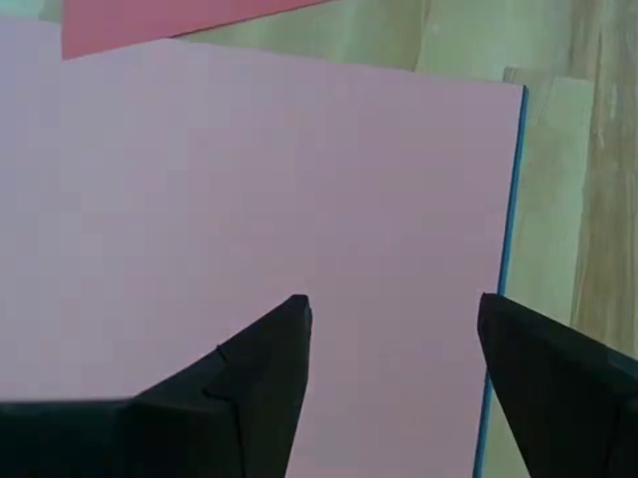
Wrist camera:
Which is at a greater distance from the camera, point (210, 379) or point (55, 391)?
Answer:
Point (55, 391).
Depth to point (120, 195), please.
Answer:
About 8.7 in.
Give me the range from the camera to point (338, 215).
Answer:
About 7.9 in.
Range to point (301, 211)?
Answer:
About 8.1 in.
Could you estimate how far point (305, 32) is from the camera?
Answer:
About 9.2 in.
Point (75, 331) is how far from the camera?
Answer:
About 8.0 in.
